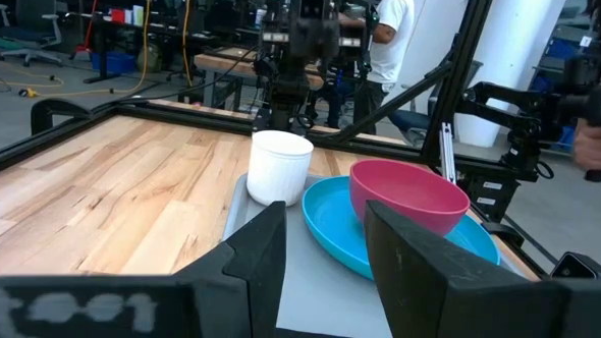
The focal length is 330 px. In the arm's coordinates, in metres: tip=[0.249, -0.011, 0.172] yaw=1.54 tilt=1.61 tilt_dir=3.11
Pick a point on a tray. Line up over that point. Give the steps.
Tray: pixel (331, 305)
Spot straight below the gripper: below the picture
Offset right in the picture ≈ 0.052 m
Offset up in the picture ≈ 0.157 m
Picture right, in the arm's axes = (cos(yaw), sin(yaw)) = (cos(1.54), sin(1.54)) = (0.031, 1.000)
Picture up, in the arm's axes = (-sin(yaw), cos(yaw)) = (-1.000, 0.031)
Move = offset right × picture right + offset up × picture up = 0.052 × (0.031, 1.000) + 0.157 × (-1.000, 0.031) = (-0.155, 0.057) m
Target = tip + move = (0.249, -0.011) + (-0.155, 0.057) = (0.094, 0.046) m
Length of the move = √((-0.155)² + 0.057²) = 0.165 m
Lined up to begin with (within 0.02 m)? 0.165 ≥ 0.02, so no
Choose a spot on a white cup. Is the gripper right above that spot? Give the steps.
White cup: pixel (281, 150)
Spot straight below the gripper: below the picture
Offset right in the picture ≈ -0.020 m
Offset up in the picture ≈ 0.321 m
Picture right, in the arm's axes = (cos(yaw), sin(yaw)) = (cos(1.54), sin(1.54)) = (0.031, 1.000)
Picture up, in the arm's axes = (-sin(yaw), cos(yaw)) = (-1.000, 0.031)
Move = offset right × picture right + offset up × picture up = -0.020 × (0.031, 1.000) + 0.321 × (-1.000, 0.031) = (-0.322, -0.010) m
Target = tip + move = (0.249, -0.011) + (-0.322, -0.010) = (-0.073, -0.021) m
Length of the move = √((-0.322)² + (-0.010)²) = 0.322 m
Lined up (within 0.02 m)? 0.322 ≥ 0.02, so no
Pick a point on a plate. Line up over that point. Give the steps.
Plate: pixel (331, 220)
Spot straight below the gripper: below the picture
Offset right in the picture ≈ 0.062 m
Offset up in the picture ≈ 0.298 m
Picture right, in the arm's axes = (cos(yaw), sin(yaw)) = (cos(1.54), sin(1.54)) = (0.031, 1.000)
Picture up, in the arm's axes = (-sin(yaw), cos(yaw)) = (-1.000, 0.031)
Move = offset right × picture right + offset up × picture up = 0.062 × (0.031, 1.000) + 0.298 × (-1.000, 0.031) = (-0.296, 0.071) m
Target = tip + move = (0.249, -0.011) + (-0.296, 0.071) = (-0.047, 0.060) m
Length of the move = √((-0.296)² + 0.071²) = 0.304 m
Lined up to begin with (within 0.02 m)? 0.304 ≥ 0.02, so no
